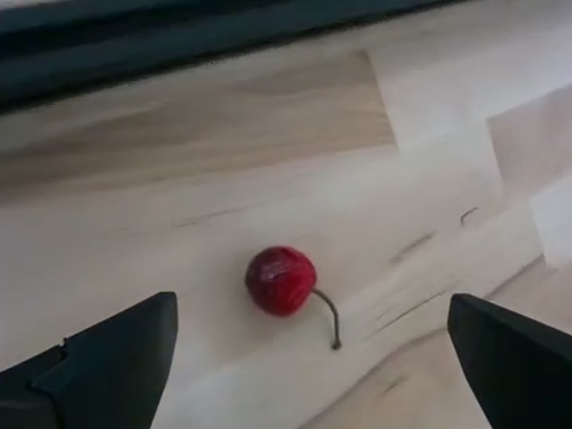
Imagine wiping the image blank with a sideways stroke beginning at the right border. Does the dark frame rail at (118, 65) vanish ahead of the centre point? No
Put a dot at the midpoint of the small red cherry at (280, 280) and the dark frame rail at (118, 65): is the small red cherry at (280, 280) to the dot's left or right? Right
